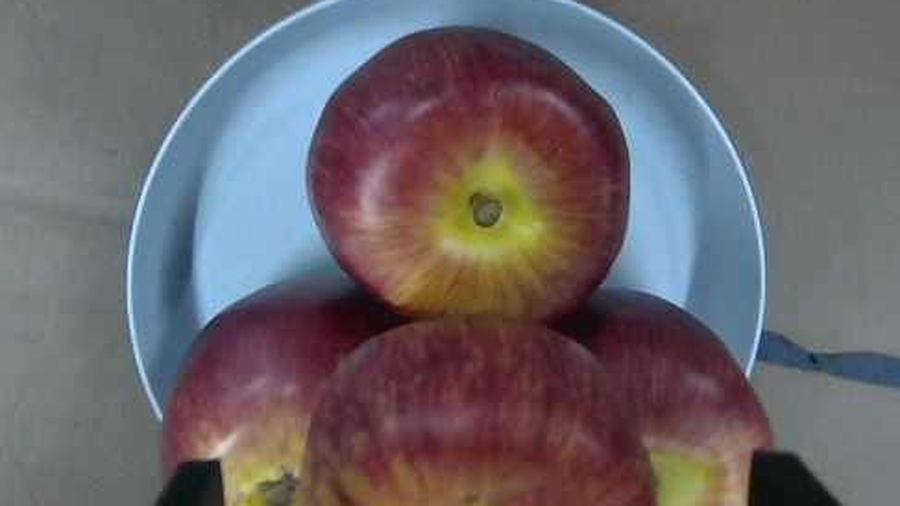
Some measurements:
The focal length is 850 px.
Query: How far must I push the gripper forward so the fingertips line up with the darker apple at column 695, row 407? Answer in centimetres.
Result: 4.0 centimetres.
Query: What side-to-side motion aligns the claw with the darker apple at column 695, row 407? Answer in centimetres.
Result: 5.3 centimetres right.
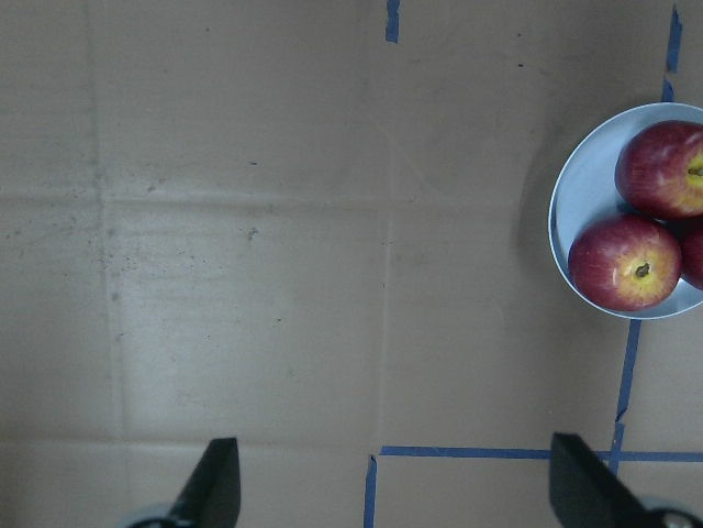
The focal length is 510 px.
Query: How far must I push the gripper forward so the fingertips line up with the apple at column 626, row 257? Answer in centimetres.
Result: 23.2 centimetres.
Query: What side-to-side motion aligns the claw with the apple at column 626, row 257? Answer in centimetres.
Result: 19.6 centimetres right.
